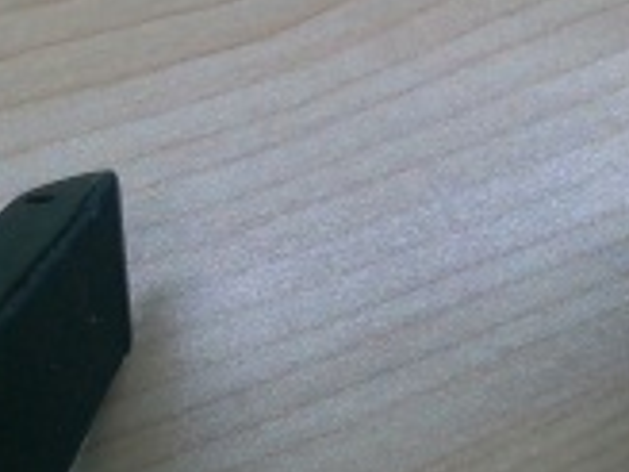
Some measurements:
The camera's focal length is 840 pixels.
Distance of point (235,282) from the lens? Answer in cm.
11.6
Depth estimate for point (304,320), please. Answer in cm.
11.4
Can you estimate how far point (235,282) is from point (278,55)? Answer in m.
0.038
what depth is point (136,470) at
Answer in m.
0.107
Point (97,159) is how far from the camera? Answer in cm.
12.4
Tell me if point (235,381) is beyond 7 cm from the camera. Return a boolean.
True
